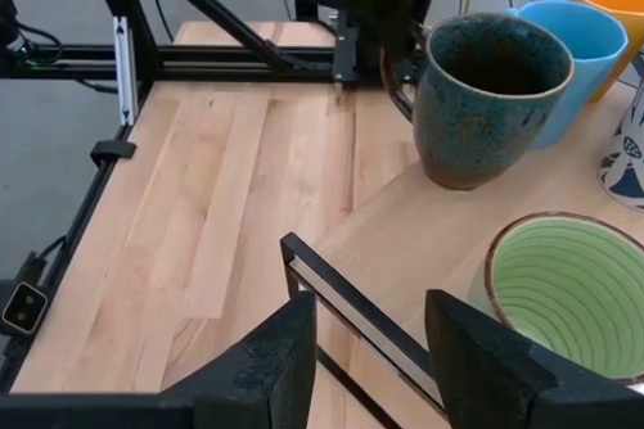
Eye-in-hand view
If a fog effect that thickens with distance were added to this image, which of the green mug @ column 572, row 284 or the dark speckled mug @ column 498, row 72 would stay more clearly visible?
the green mug
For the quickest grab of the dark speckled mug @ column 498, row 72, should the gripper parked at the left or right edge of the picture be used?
right
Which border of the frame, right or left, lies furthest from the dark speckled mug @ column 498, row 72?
left
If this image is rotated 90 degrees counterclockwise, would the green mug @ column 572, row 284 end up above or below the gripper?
above
